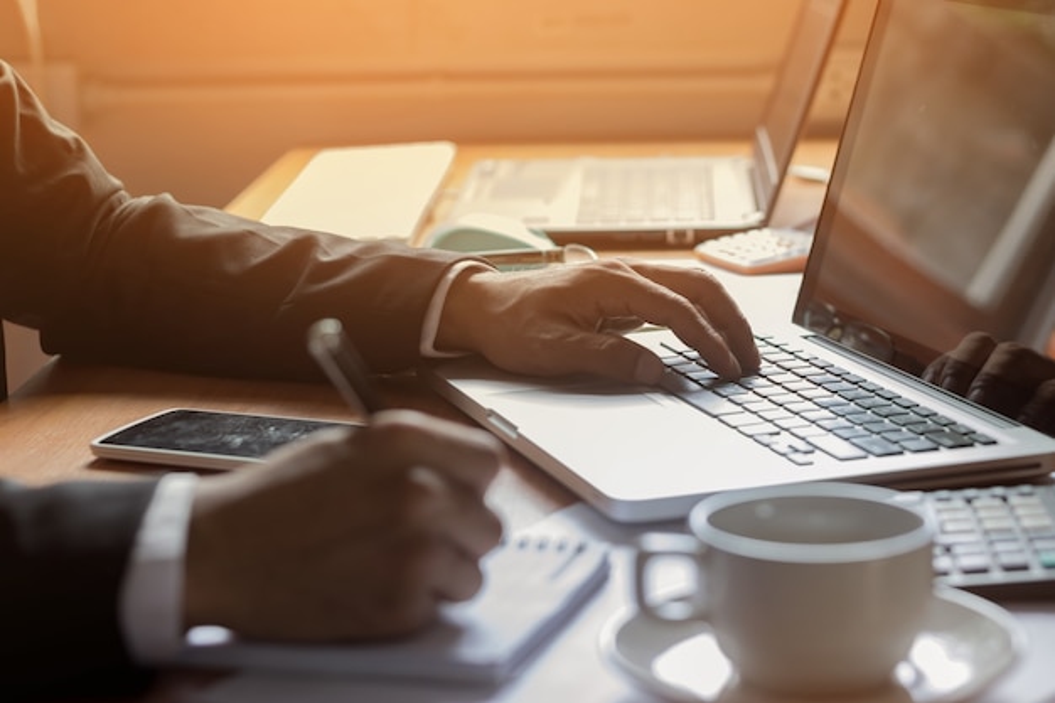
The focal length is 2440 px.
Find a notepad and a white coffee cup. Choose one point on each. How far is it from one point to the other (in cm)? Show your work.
Notepad: pixel (460, 629), depth ~ 98.4 cm
White coffee cup: pixel (799, 584), depth ~ 92.3 cm
Gap in the image plane ~ 13.2 cm
Depth gap = 98.4 - 92.3 = 6.1 cm
Straight-line distance = sqrt(gap in the image plane**2 + depth gap**2) = sqrt(13.2**2 + 6.1**2) = 14.5 cm
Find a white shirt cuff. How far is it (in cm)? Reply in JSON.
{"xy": [159, 574], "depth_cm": 97.6}
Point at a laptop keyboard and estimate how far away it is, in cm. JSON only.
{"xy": [816, 408], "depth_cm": 127.2}
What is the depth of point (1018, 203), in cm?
127.4
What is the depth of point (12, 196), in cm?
147.9
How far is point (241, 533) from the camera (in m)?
0.979
